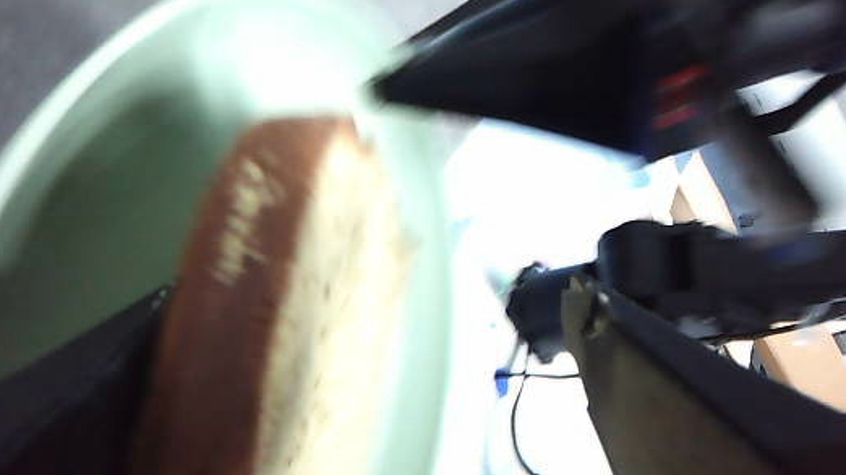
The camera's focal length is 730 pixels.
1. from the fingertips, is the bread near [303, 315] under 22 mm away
Nope
